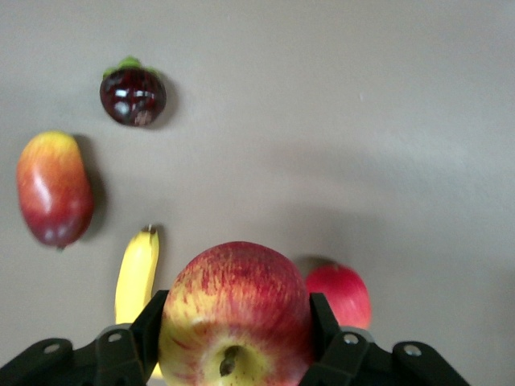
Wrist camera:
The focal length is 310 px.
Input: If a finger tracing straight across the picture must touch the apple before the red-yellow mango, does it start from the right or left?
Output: right
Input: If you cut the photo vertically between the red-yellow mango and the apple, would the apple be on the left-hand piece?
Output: no
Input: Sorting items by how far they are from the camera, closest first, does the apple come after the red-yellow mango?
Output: no
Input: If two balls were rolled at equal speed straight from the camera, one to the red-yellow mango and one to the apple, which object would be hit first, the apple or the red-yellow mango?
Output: the apple
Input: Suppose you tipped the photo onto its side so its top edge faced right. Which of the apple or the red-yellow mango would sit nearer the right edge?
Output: the red-yellow mango
